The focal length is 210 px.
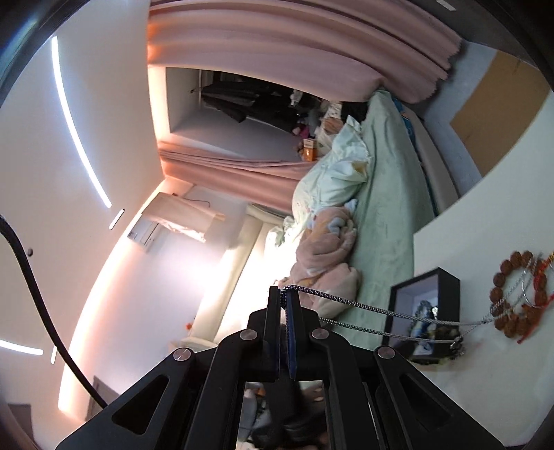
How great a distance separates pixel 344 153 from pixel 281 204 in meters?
1.480

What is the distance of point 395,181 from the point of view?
54.1 centimetres

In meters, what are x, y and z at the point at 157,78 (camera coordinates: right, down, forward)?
(-1.297, -1.700, 1.494)

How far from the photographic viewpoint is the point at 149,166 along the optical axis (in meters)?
2.165

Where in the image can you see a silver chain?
(362, 306)

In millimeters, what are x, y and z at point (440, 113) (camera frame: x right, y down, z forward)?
(1061, -823, 916)

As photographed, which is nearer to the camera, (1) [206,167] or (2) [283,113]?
(2) [283,113]

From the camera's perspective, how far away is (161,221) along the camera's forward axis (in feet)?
7.549

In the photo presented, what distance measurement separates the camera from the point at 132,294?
6.421ft

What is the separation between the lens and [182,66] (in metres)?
1.285

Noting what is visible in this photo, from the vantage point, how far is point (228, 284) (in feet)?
7.257

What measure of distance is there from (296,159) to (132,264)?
2.312m

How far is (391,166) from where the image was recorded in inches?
23.54

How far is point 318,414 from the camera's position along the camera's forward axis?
0.394 feet

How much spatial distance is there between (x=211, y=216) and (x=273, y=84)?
1.780 meters

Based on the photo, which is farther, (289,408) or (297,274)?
(297,274)

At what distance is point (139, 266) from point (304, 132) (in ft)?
8.491

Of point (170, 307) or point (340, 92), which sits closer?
point (340, 92)
